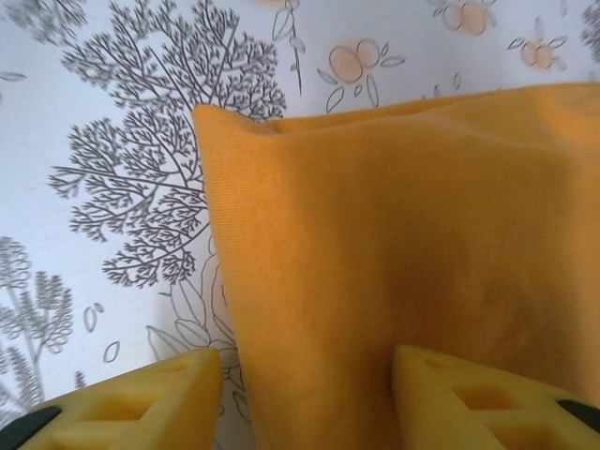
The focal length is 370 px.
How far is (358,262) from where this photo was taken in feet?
0.310

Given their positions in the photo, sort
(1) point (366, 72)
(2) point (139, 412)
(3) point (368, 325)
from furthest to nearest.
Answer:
1. (1) point (366, 72)
2. (3) point (368, 325)
3. (2) point (139, 412)

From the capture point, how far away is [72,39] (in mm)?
97

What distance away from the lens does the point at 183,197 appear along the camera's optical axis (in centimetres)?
10.3

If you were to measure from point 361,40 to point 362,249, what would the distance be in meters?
0.076

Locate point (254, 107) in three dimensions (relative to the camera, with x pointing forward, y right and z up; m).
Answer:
(0.111, -0.015, 0.036)

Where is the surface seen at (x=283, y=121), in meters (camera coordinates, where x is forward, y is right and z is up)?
(0.112, -0.006, 0.032)

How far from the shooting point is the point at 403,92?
128mm

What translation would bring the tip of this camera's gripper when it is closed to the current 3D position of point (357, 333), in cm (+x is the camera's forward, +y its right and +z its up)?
(0.1, 1.3, 0.8)

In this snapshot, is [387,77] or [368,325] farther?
[387,77]

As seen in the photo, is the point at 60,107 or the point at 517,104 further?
the point at 517,104

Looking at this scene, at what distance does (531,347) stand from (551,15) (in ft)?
0.456

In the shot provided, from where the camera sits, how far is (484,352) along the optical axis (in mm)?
105

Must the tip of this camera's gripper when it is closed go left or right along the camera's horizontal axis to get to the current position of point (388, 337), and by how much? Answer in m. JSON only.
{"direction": "right", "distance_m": 0.022}

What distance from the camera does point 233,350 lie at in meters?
0.104

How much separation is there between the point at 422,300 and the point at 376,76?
0.076 m

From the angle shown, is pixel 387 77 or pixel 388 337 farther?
pixel 387 77

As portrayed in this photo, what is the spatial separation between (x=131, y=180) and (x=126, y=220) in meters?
0.011

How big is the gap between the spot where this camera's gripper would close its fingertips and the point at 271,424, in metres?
0.017

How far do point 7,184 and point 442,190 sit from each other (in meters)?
0.114

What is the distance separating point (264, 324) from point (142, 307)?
3.5 centimetres

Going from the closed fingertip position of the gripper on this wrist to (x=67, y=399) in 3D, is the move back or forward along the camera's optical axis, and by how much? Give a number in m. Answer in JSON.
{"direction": "back", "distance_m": 0.027}

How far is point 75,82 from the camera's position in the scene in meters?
0.097

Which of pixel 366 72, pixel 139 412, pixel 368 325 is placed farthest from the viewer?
pixel 366 72

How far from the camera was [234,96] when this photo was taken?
0.360ft

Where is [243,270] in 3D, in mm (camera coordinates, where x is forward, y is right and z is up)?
(89, -14, -11)

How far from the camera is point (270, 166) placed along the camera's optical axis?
0.088 meters
